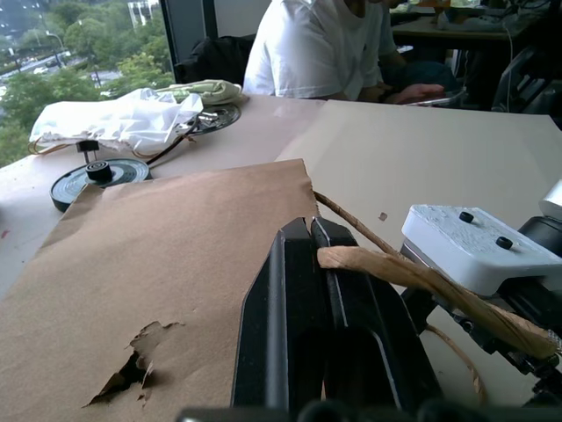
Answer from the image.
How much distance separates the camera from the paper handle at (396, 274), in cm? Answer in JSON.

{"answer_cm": 6.5}

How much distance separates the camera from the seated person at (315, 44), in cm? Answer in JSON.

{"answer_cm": 79.9}

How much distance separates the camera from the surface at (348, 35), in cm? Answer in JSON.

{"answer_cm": 84.8}

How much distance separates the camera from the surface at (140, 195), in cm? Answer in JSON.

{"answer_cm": 20.4}

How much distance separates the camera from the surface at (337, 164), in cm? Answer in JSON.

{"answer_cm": 47.4}

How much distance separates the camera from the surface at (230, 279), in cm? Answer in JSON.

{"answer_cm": 12.7}

